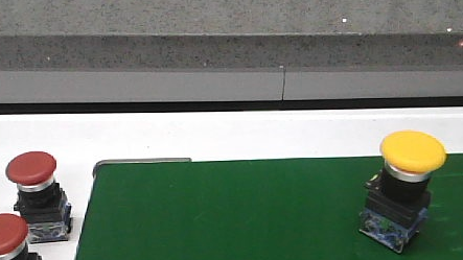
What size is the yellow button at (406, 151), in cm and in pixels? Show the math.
True size: about 3.7 cm
Opposite edges: (382, 151), (445, 151)
Apparent size = 445 - 382 = 63 px
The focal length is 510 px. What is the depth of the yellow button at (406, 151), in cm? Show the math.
Distance from the camera = focal length * true size / apparent size = 510 * 3.7 / 63 = 30.0 cm
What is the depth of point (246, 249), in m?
0.348
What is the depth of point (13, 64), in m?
0.557
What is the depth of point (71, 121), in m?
0.583
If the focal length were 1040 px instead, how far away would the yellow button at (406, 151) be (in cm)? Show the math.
Distance from the camera = focal length * true size / apparent size = 1040 * 3.7 / 63 = 61.1 cm
